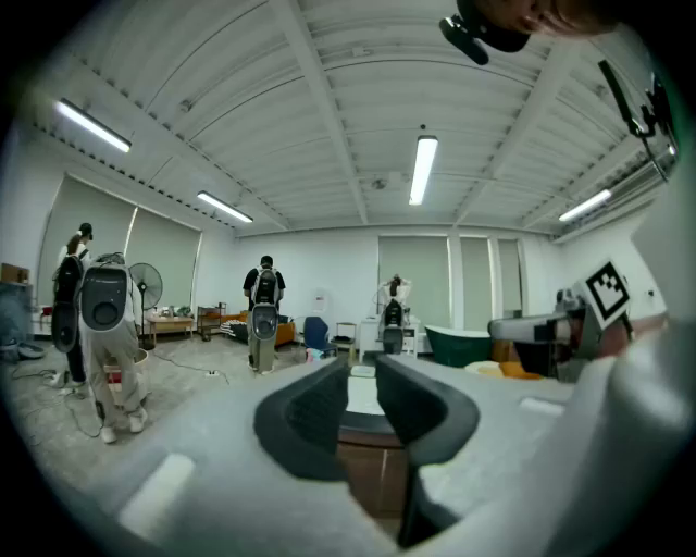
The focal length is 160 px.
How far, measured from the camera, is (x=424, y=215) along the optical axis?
2982mm

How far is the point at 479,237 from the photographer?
9.781 ft

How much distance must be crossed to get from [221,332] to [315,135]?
422.9 cm

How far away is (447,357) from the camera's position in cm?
226.8

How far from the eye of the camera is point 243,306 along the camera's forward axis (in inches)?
142.63

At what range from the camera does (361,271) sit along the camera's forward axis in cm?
329.4

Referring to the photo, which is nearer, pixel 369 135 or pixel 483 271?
pixel 369 135

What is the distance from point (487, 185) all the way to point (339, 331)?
10.453ft

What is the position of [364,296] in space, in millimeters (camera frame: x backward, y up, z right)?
(-3211, -397, 201)

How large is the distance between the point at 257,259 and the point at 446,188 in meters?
4.253

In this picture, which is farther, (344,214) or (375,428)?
(344,214)

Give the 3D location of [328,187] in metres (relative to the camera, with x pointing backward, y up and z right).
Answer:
(-2.365, 1.388, -0.402)

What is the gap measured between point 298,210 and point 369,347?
9.386 ft

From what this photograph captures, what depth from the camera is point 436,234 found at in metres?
3.126

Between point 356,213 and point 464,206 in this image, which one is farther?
point 356,213

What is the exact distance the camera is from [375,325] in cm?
258.6

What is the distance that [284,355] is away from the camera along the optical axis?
2.592 meters
